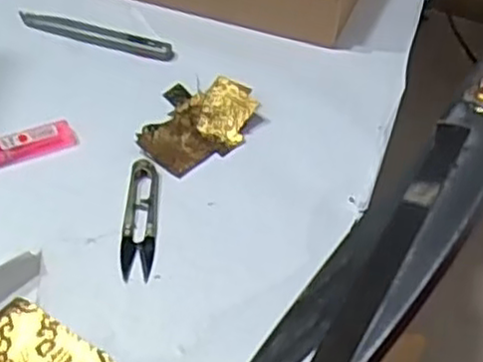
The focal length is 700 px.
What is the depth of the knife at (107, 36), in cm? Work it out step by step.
Edges: (20, 17), (175, 54)
Real span across the view ~ 13.8 cm
Apparent span = sqrt((175 - 20)**2 + (54 - 17)**2) = 159 px
Depth = focal length * real span / apparent span = 700 * 13.8 / 159 = 60.8 cm
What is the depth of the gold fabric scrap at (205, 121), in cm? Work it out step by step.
Edges: (147, 157), (251, 92)
Real span across the view ~ 9.4 cm
Apparent span = sqrt((251 - 147)**2 + (157 - 92)**2) = 123 px
Depth = focal length * real span / apparent span = 700 * 9.4 / 123 = 53.5 cm
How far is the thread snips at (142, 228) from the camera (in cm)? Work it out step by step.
Edges: (139, 158), (129, 279)
Real span across the view ~ 8.4 cm
Apparent span = sqrt((139 - 129)**2 + (279 - 158)**2) = 121 px
Depth = focal length * real span / apparent span = 700 * 8.4 / 121 = 48.6 cm
